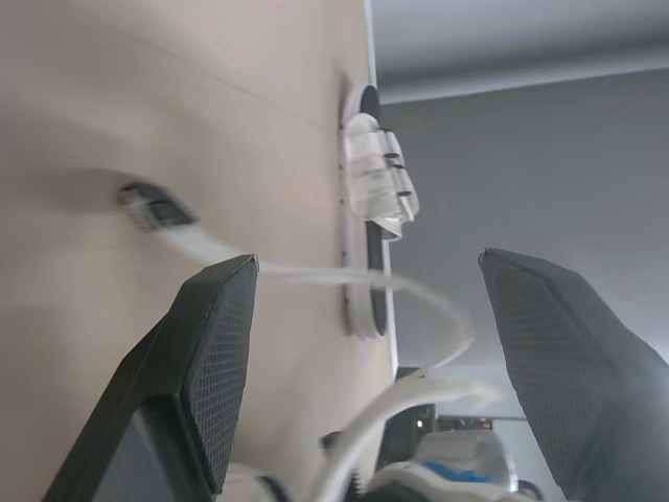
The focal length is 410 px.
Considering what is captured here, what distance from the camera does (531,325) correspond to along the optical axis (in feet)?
0.256

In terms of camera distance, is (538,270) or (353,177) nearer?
(538,270)

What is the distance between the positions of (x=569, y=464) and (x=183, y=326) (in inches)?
2.68

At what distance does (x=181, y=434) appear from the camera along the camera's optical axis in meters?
0.060

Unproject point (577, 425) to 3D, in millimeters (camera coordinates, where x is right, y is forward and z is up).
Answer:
(38, 65, -28)

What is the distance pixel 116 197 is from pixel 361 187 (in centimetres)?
29.9

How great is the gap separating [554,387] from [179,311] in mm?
66

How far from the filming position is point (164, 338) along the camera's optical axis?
0.216 feet

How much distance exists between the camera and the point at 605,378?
0.060 meters

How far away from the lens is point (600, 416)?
6.1 centimetres

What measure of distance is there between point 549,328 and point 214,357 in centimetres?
5.8

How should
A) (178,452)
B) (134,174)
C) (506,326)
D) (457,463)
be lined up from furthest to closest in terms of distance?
(457,463) > (134,174) > (506,326) > (178,452)

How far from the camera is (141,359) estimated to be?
6.3cm

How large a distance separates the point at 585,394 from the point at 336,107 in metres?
0.417

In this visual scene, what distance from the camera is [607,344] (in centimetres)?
6.1

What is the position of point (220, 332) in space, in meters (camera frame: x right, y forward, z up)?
(-0.020, 0.071, -0.014)

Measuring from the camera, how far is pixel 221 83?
7.87 inches

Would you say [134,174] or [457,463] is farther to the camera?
[457,463]

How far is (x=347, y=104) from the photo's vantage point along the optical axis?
0.421 metres

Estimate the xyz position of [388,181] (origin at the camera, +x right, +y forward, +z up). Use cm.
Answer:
(4.9, 39.5, 6.4)

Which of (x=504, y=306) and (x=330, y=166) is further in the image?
(x=330, y=166)

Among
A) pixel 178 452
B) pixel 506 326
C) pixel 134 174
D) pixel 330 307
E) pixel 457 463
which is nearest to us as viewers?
pixel 178 452
